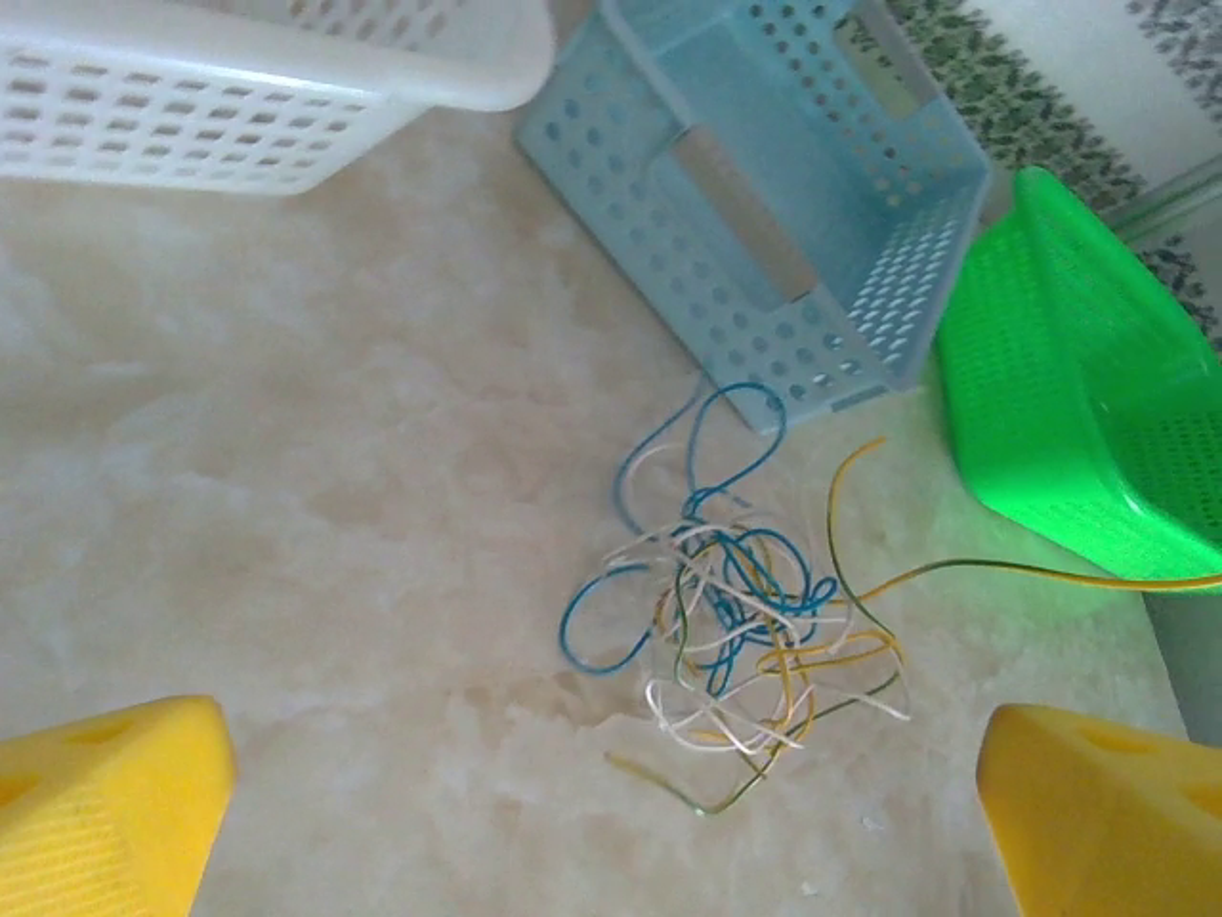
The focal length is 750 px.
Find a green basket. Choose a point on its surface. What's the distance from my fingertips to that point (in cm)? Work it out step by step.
Where the fingertips would meet: at (604, 739), depth: about 9.4 cm
Green basket: at (1121, 390), depth: about 70.3 cm
Forward = object depth - fingertip depth = 70.3 - 9.4 = 60.9 cm
Right of the fingertips: about 49.4 cm
Down from the fingertips: about -10.4 cm
Distance = sqrt(forward^2 + right^2 + down^2) = sqrt(60.9^2 + 49.4^2 + (-10.4)^2) = 79.1 cm
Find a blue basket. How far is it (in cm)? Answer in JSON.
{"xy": [787, 90], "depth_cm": 52.1}
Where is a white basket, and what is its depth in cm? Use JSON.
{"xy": [159, 104], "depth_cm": 17.9}
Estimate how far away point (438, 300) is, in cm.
29.4
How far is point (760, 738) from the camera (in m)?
0.320
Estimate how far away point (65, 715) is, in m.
0.184
